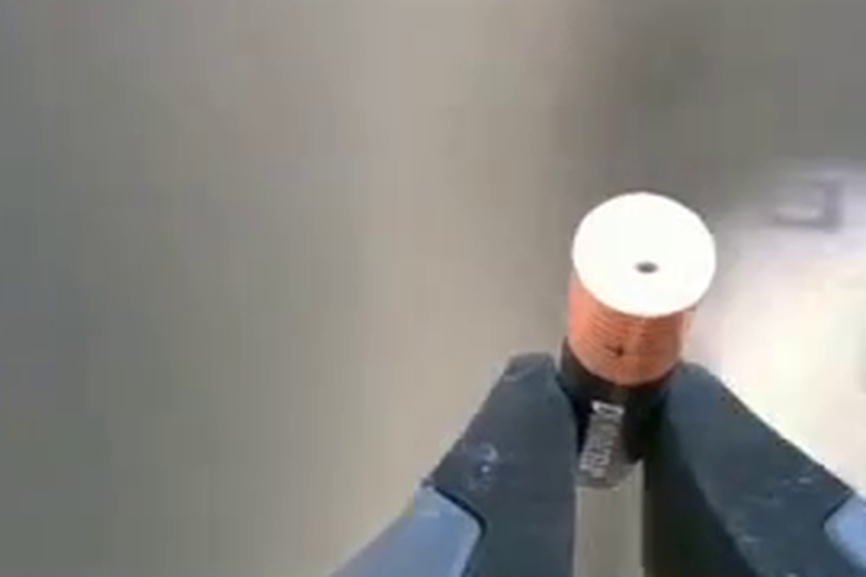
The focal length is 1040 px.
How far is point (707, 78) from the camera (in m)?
0.242
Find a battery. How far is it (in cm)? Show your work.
Location: (639, 242)
Edges: (620, 478), (650, 195)
Size in the image = √((650 − 620)² + (478 − 195)²) = 285 px
Real size ≈ 2.5 cm
Depth = focal length × real size / size in the image = 1040 × 2.5 / 285 = 9.1 cm
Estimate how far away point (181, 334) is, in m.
0.273
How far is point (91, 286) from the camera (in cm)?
27.4
